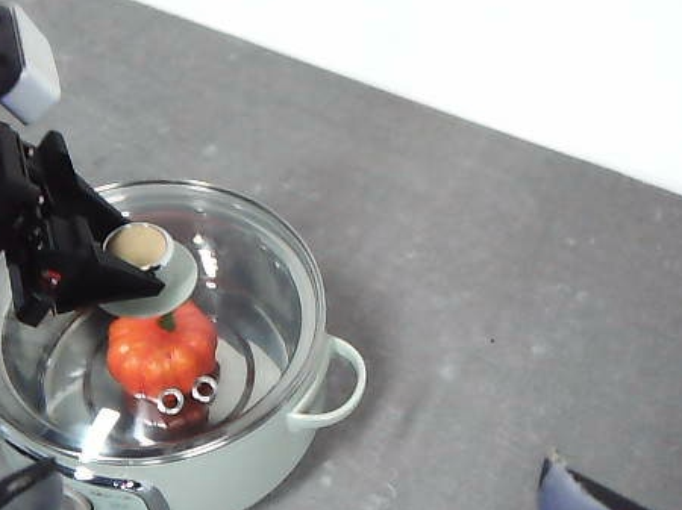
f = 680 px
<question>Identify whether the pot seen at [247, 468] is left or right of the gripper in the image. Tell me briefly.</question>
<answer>Left!</answer>
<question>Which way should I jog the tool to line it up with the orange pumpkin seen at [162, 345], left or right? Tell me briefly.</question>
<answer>Left, that's it.</answer>
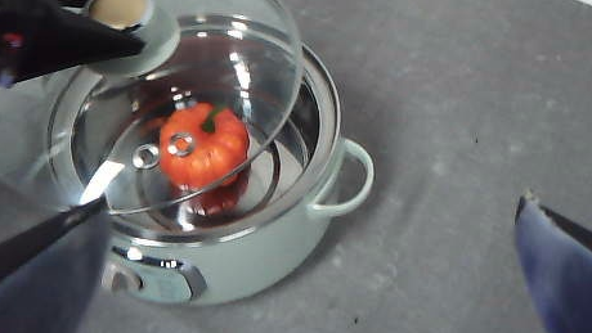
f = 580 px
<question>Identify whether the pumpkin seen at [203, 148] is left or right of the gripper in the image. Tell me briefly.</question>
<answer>Left!</answer>
